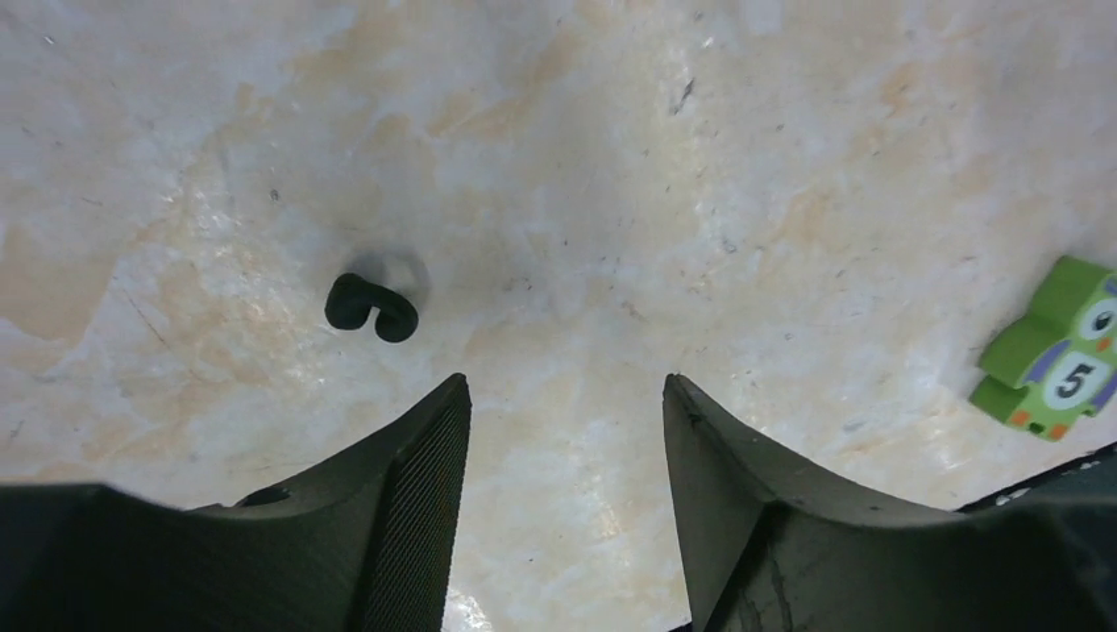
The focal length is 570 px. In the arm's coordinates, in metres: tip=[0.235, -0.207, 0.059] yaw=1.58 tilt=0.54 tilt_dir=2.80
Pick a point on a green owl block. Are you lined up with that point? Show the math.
Green owl block: pixel (1049, 361)
Where the gripper would land: (540, 327)
Gap right in the image ≈ 0.199 m
Gap up in the image ≈ -0.024 m
Image right, in the arm's axes = (cos(yaw), sin(yaw)) = (cos(1.58), sin(1.58)) = (-0.009, 1.000)
Image up, in the arm's axes = (-sin(yaw), cos(yaw)) = (-1.000, -0.009)
Move = gap right * image right + gap up * image up = 0.199 * (-0.009, 1.000) + (-0.024) * (-1.000, -0.009) = (0.022, 0.199) m
Goal = tip + move = (0.235, -0.207) + (0.022, 0.199) = (0.257, -0.008) m
Length of the move = sqrt(0.022^2 + 0.199^2) = 0.200 m
Lined up (within 0.02 m)? 0.200 >= 0.02, so no
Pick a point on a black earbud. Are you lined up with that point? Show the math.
Black earbud: pixel (358, 295)
Where the gripper would land: (540, 327)
Gap right in the image ≈ -0.055 m
Gap up in the image ≈ 0.017 m
Image right, in the arm's axes = (cos(yaw), sin(yaw)) = (cos(1.58), sin(1.58)) = (-0.009, 1.000)
Image up, in the arm's axes = (-sin(yaw), cos(yaw)) = (-1.000, -0.009)
Move = gap right * image right + gap up * image up = -0.055 * (-0.009, 1.000) + 0.017 * (-1.000, -0.009) = (-0.017, -0.055) m
Goal = tip + move = (0.235, -0.207) + (-0.017, -0.055) = (0.218, -0.262) m
Length of the move = sqrt((-0.017)^2 + (-0.055)^2) = 0.058 m
Lined up (within 0.02 m)? 0.058 >= 0.02, so no
